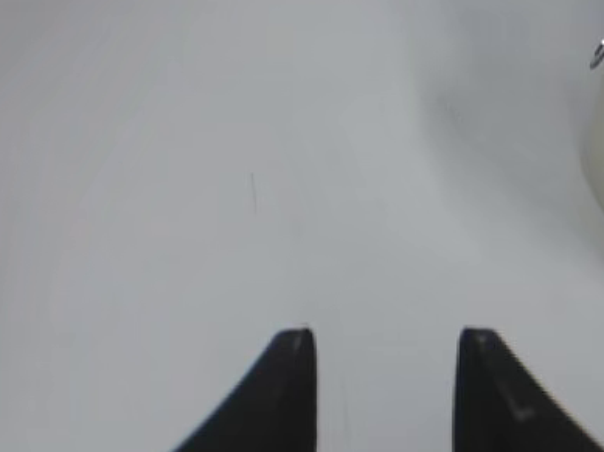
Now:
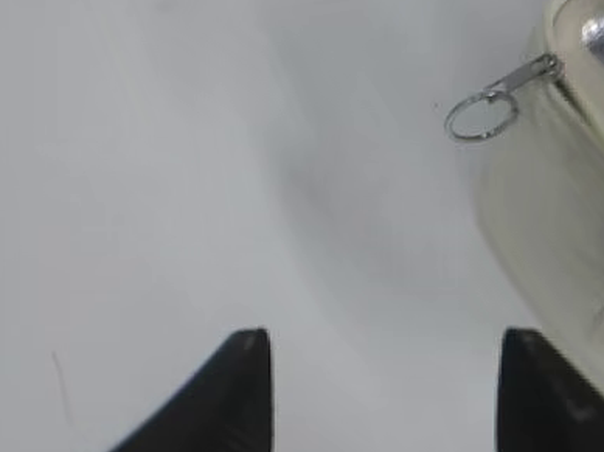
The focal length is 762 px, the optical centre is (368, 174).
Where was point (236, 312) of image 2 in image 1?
[371, 167]
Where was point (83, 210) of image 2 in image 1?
[277, 85]
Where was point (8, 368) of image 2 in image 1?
[207, 162]
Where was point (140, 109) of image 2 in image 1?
[331, 34]
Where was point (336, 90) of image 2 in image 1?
[478, 50]
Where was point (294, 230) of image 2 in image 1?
[425, 128]
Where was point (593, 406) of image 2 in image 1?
on the gripper
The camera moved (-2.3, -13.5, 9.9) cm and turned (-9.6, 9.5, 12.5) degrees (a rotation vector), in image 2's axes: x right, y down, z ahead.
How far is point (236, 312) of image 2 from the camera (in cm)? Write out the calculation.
Same point in image 1: (371, 167)
Lens distortion: small
Without the rotation = (371, 167) rotated by (9.6, -9.5, -12.5) degrees = (227, 51)
Parallax in y = 51 - 312 = -261 px
Pixels from centre = 51 - 174 = -123 px
Depth = (focal length × move down - pixels from centre × move ahead) / parallax = (762 × (-13.5) - (-123) × 9.9) / (-261) = (-10287 - (-1217.7)) / (-261) = -9069.3 / (-261) = 34.7 cm
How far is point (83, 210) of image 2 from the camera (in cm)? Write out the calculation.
Same point in image 1: (277, 85)
Lens distortion: small
Without the rotation = (277, 85) rotated by (9.6, -9.5, -12.5) degrees = (107, -15)
Parallax in y = -15 - 210 = -225 px
Pixels from centre = -15 - 174 = -189 px
Depth = (focal length × move down - pixels from centre × move ahead) / parallax = (762 × (-13.5) - (-189) × 9.9) / (-225) = (-10287 - (-1871.1)) / (-225) = -8415.9 / (-225) = 37.4 cm
